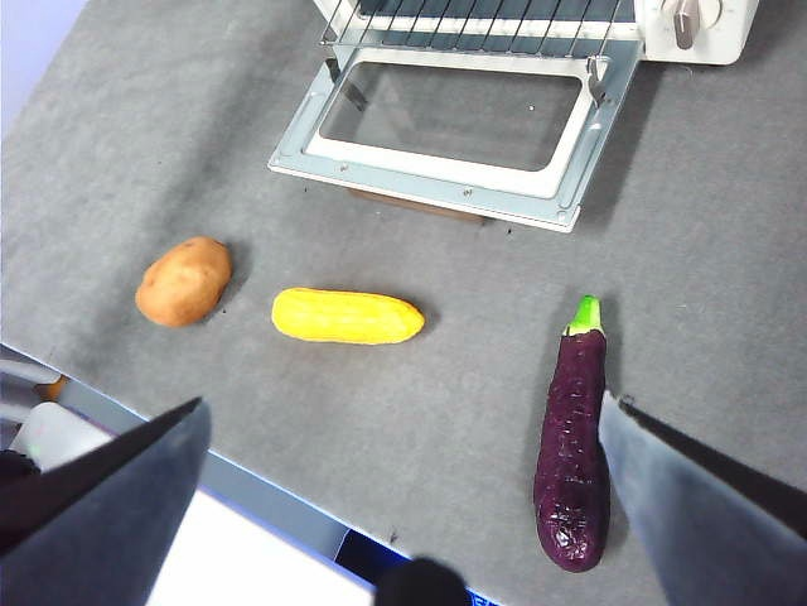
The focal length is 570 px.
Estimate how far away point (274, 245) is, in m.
0.546
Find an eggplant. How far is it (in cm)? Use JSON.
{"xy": [575, 457], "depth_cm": 35.0}
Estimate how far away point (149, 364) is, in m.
0.552
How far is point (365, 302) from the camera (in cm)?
44.3
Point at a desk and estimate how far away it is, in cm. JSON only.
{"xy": [479, 380], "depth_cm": 42.5}
